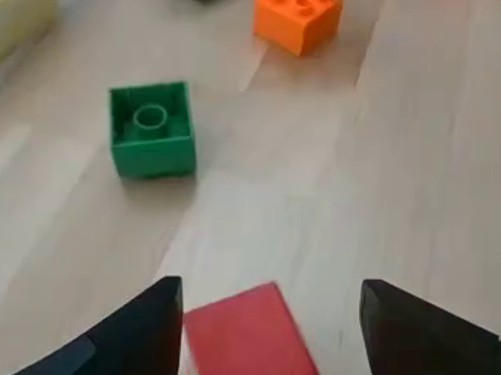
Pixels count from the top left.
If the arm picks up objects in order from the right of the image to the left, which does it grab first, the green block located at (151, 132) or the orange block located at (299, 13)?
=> the orange block
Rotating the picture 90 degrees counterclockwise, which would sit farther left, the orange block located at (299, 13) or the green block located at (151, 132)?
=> the orange block
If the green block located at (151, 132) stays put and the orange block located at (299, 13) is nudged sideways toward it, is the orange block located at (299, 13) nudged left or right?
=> left
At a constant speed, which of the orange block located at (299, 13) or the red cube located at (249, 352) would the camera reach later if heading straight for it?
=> the orange block
